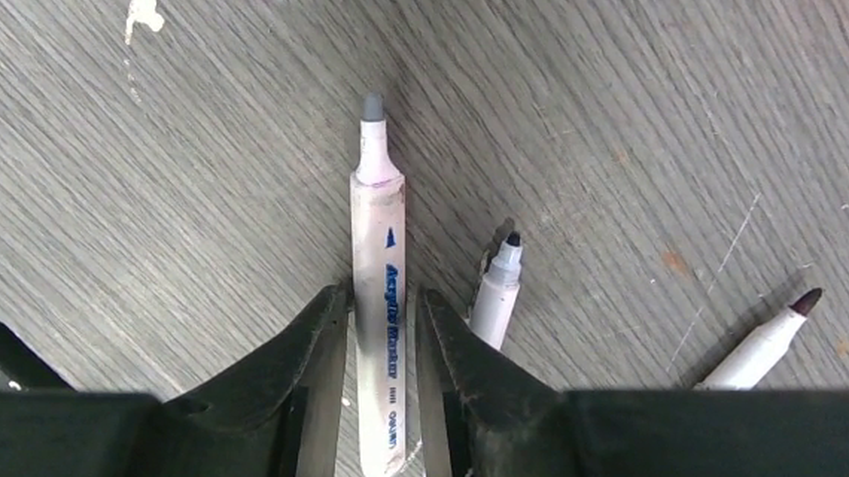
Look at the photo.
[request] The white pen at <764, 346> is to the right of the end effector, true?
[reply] yes
